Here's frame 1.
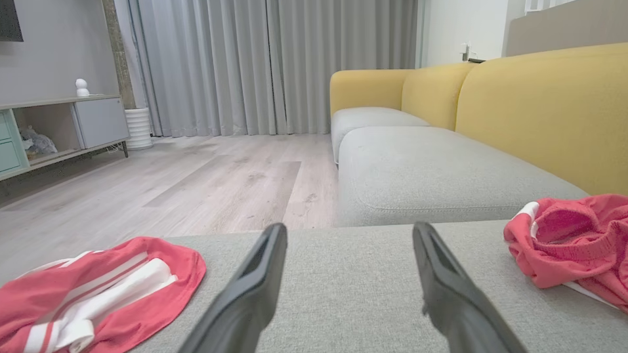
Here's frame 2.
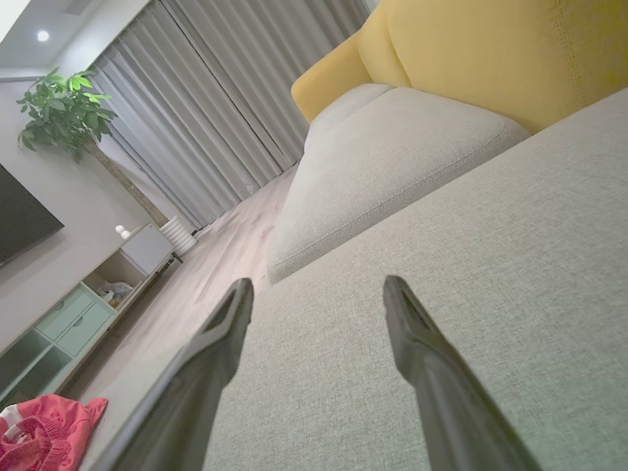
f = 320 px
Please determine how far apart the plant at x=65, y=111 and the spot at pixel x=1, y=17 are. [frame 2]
74cm
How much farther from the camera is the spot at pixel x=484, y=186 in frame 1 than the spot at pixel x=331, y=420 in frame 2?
46cm
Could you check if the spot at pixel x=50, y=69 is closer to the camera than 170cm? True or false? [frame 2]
false
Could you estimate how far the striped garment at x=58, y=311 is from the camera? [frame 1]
28cm
